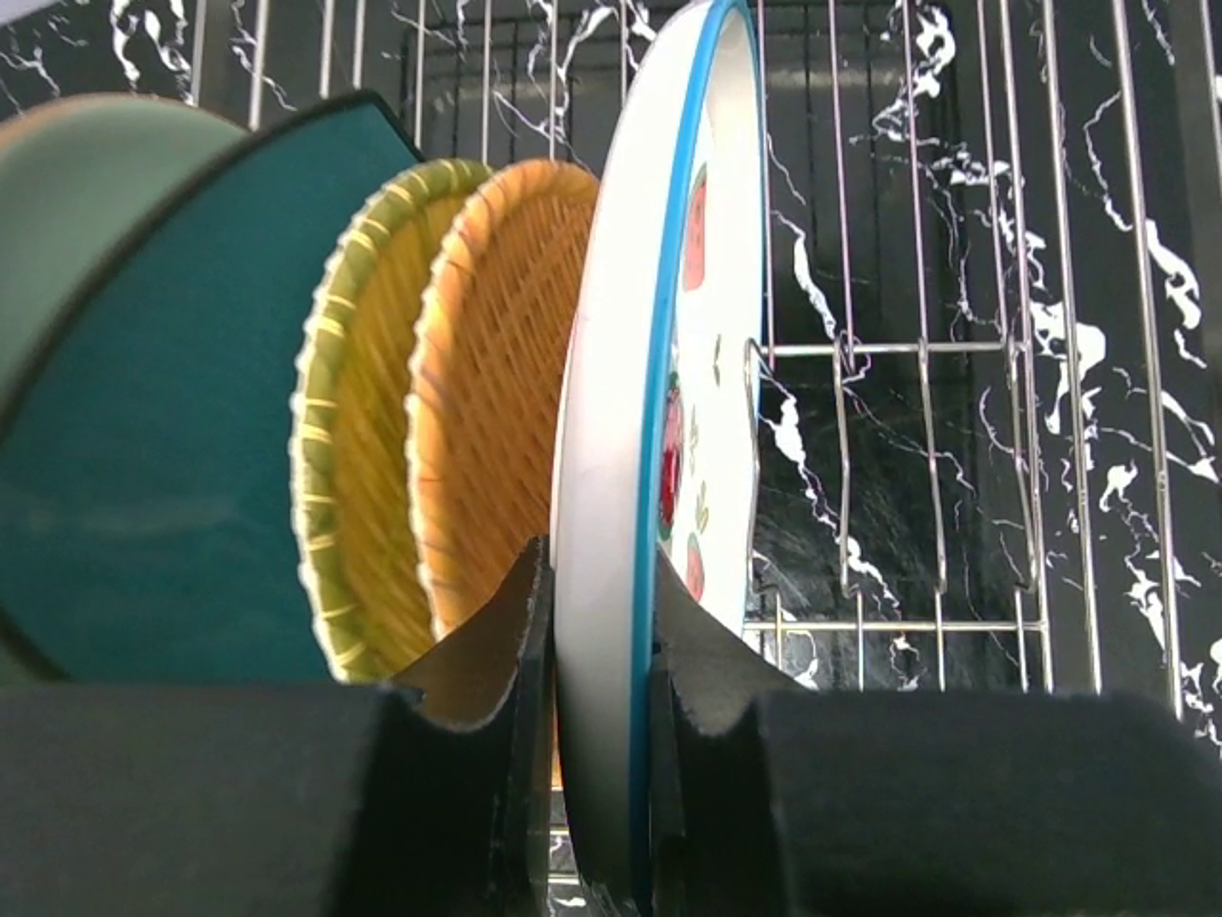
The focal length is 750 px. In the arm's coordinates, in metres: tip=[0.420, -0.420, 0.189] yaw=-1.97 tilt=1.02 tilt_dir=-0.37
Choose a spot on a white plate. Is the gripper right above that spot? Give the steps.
White plate: pixel (697, 306)
Spot straight below the gripper: (604, 562)
Error right in the image ≈ 0.024 m
Error up in the image ≈ 0.077 m
Image right, in the arm's axes = (cos(yaw), sin(yaw)) = (cos(-1.97), sin(-1.97)) = (-0.389, -0.921)
Image up, in the arm's axes = (-sin(yaw), cos(yaw)) = (0.921, -0.389)
Move = error right × image right + error up × image up = 0.024 × (-0.389, -0.921) + 0.077 × (0.921, -0.389) = (0.062, -0.052) m
New position = tip + move = (0.420, -0.420) + (0.062, -0.052) = (0.482, -0.472) m
Length of the move = √(0.062² + (-0.052)²) = 0.081 m
Lined up (within 0.02 m)? 0.081 ≥ 0.02, so no
